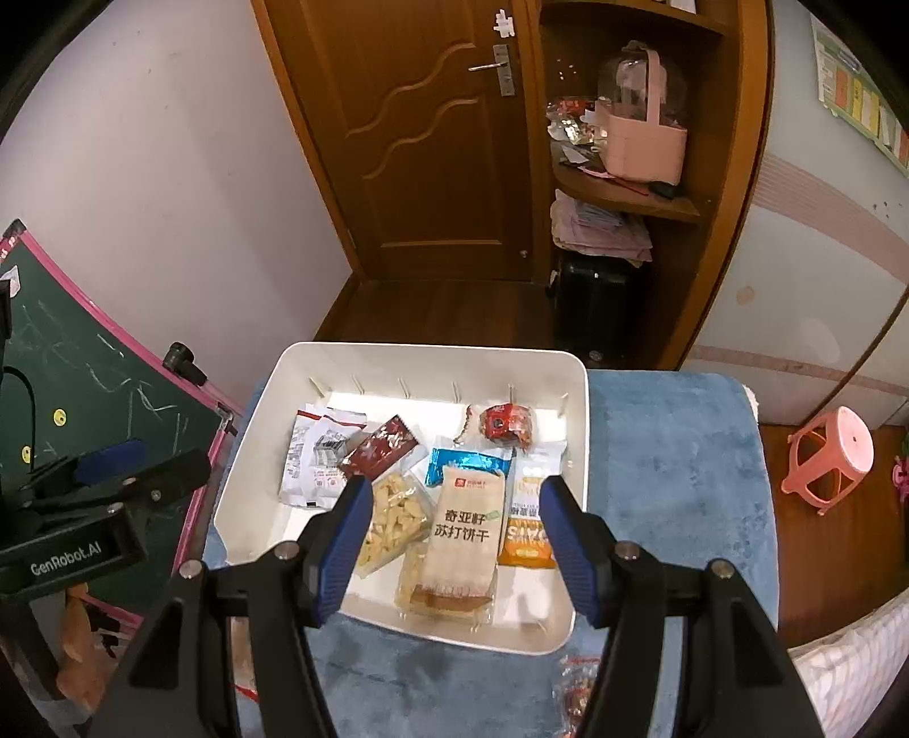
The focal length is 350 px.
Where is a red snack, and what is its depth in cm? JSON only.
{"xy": [506, 426], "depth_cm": 32.3}
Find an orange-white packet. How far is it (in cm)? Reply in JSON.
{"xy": [529, 528], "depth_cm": 28.1}
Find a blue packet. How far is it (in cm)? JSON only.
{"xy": [463, 463], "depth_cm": 32.3}
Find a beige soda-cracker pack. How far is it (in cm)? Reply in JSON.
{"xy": [463, 534], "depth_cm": 26.7}
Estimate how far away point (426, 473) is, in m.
0.339
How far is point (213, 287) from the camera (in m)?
0.816
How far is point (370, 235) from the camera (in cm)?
141.1
